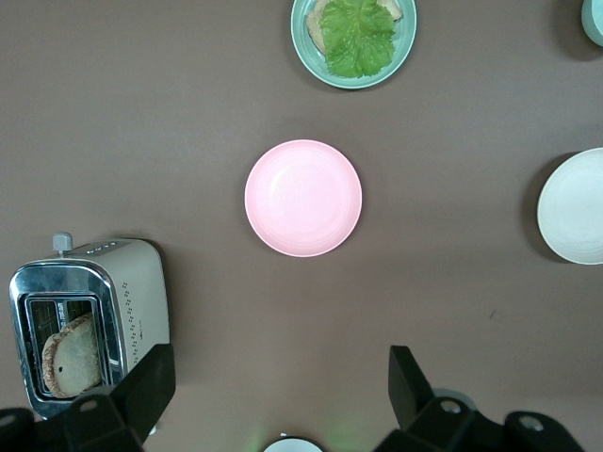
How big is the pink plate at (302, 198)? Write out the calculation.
Real size ≈ 20.2 cm
Edges: (303, 139), (303, 257)
Apparent size = 257 - 139 = 118 px
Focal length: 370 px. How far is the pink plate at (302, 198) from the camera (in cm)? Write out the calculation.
Depth = focal length · real size / apparent size = 370 · 20.2 / 118 = 63.3 cm
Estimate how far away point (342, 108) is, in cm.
62.3
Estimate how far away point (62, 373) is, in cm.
48.0
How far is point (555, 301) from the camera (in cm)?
66.6
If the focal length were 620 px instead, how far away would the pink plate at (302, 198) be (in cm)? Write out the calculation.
Depth = focal length · real size / apparent size = 620 · 20.2 / 118 = 106.1 cm
